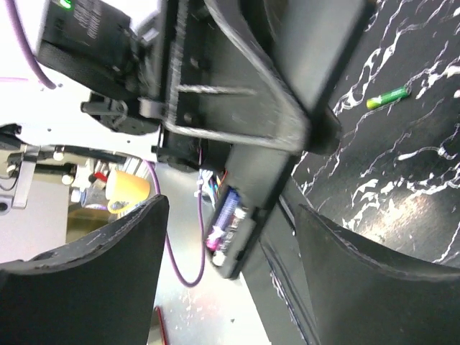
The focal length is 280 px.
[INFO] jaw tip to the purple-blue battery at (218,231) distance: 1.8cm.
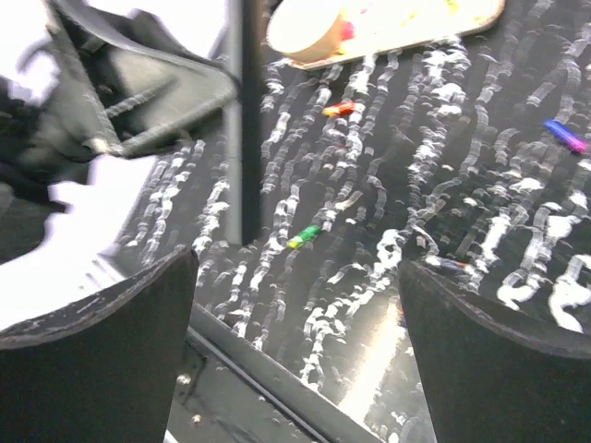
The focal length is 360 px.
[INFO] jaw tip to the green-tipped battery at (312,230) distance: 31.8cm.
